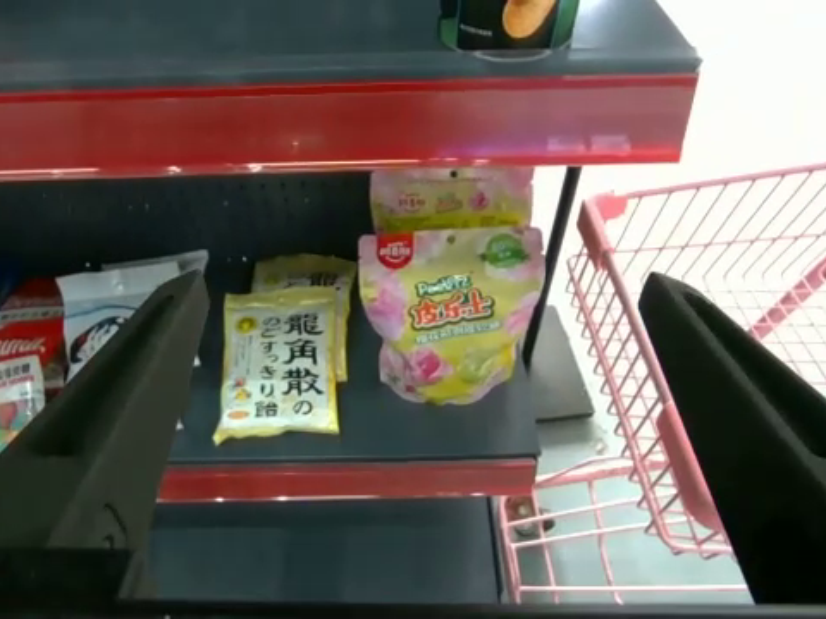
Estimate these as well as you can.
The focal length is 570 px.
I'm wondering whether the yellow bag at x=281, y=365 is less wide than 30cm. Yes
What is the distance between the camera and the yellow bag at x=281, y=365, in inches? Somewhere near 24.6in.
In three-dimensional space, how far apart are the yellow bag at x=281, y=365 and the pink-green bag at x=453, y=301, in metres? roughly 0.213m
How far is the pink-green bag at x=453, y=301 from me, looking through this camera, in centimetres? It's 53.0cm away.
